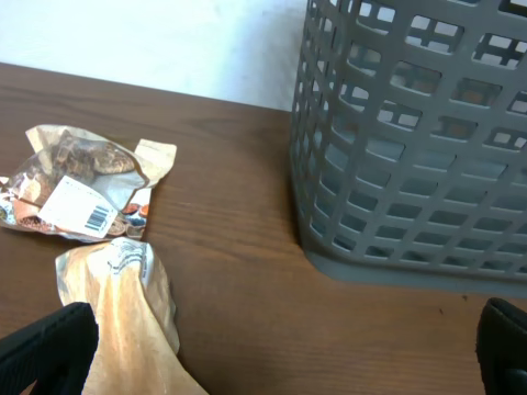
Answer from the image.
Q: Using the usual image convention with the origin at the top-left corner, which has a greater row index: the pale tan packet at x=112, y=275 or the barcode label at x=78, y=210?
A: the pale tan packet
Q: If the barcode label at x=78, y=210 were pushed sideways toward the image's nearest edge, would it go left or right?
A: left
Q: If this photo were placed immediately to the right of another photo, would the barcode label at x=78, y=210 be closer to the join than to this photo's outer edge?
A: yes
